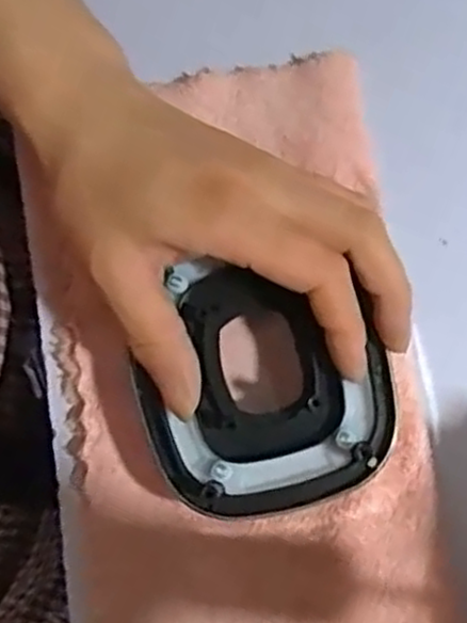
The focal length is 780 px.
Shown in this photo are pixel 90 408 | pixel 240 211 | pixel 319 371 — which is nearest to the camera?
pixel 240 211

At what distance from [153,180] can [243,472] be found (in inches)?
4.61

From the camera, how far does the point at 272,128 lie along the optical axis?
0.353m

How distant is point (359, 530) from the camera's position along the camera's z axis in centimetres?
32.5

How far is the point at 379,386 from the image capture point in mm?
310

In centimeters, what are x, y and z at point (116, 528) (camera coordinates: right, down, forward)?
(-4.8, 9.1, 33.7)

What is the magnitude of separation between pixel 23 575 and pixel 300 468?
0.699 ft

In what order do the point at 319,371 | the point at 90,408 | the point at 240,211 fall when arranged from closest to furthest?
the point at 240,211 → the point at 319,371 → the point at 90,408

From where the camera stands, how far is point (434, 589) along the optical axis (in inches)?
12.55

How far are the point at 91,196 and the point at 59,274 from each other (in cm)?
6.8

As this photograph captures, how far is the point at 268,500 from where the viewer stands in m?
0.309

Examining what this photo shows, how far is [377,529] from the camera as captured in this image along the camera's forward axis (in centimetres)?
32.5

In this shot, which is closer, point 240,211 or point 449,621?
point 240,211

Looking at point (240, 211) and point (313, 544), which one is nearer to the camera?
point (240, 211)

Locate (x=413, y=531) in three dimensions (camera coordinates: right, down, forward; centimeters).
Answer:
(7.6, 9.2, 32.3)

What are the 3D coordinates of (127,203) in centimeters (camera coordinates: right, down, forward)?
(-3.8, -4.0, 28.9)

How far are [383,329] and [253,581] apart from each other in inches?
4.74

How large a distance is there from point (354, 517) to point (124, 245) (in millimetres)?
147

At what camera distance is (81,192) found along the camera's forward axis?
0.296 meters

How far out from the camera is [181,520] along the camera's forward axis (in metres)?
0.334

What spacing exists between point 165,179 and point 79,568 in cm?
16.7

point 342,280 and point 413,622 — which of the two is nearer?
point 342,280

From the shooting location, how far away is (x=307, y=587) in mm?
327
